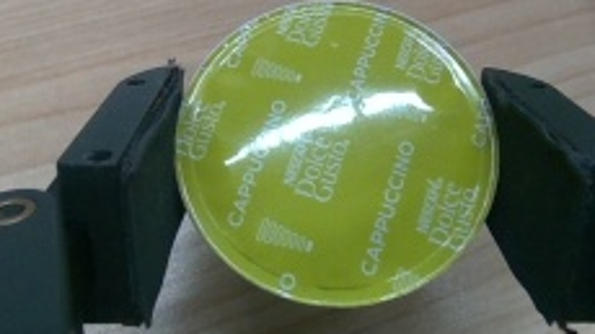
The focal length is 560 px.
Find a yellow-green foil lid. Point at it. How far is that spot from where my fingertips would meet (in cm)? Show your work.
Where the fingertips would meet: at (319, 95), depth ≈ 10.8 cm
Yellow-green foil lid: at (337, 138), depth ≈ 8.6 cm
Ahead = object depth - fingertip depth = 8.6 - 10.8 = -2.2 cm
Right of the fingertips ≈ 0.2 cm
Down from the fingertips ≈ 0.8 cm
Distance = √(ahead² + right² + down²) = √((-2.2)² + 0.2² + 0.8²) = 2.3 cm
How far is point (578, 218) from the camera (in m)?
0.07
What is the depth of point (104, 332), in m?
0.12
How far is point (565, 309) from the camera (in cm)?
7.7
